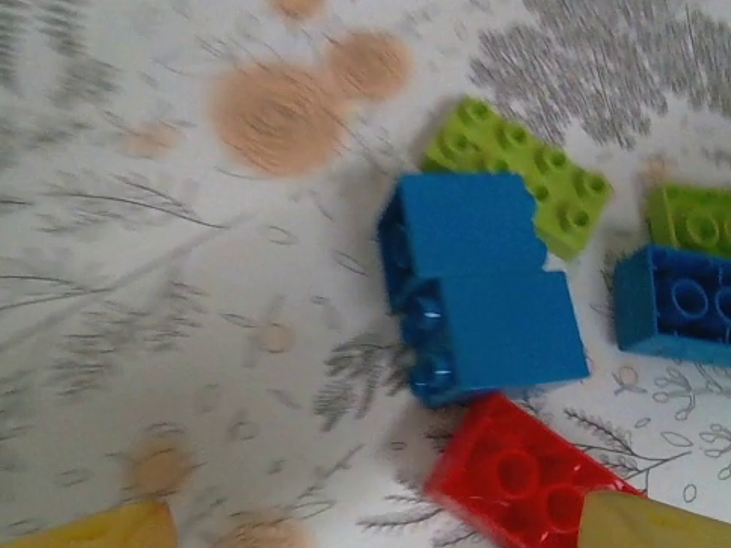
Which edge of the photo, left or right, is the red brick at (x=520, y=485) farther from?
Left.

If pixel rows were numbered from the bottom of the photo upward, which of the red brick at (x=520, y=485) or the blue six-stud brick at (x=716, y=304) would sit on a higher-numbered row?
The blue six-stud brick.

Should a rope on the blue six-stud brick at (x=716, y=304) be pulled rightwards to centre it in the frame?
No.

If I drag the blue six-stud brick at (x=716, y=304) straight toward the red brick at (x=520, y=485), which way does it move in the image, right or left?
Left.

